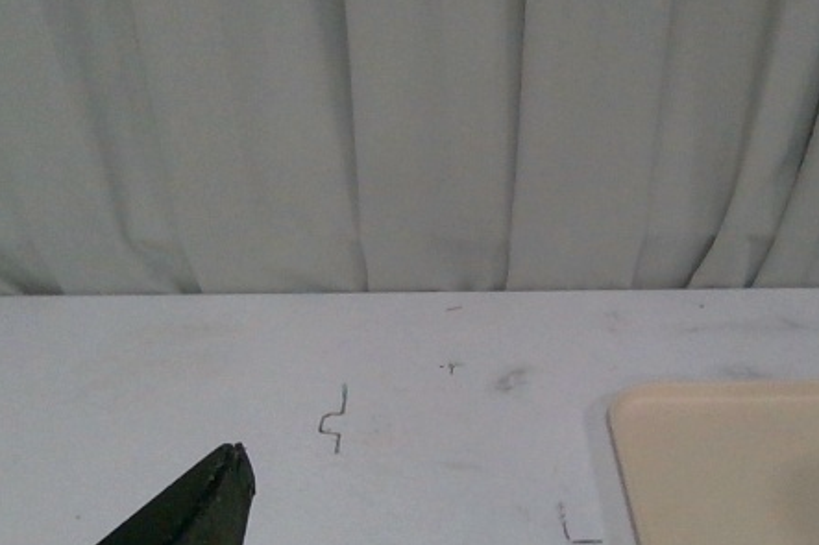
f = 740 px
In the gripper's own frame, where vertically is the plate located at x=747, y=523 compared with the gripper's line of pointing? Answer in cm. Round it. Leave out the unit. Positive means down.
25

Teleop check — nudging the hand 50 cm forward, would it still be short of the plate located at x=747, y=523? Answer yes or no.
no

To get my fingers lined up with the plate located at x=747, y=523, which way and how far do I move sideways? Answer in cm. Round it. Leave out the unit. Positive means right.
15

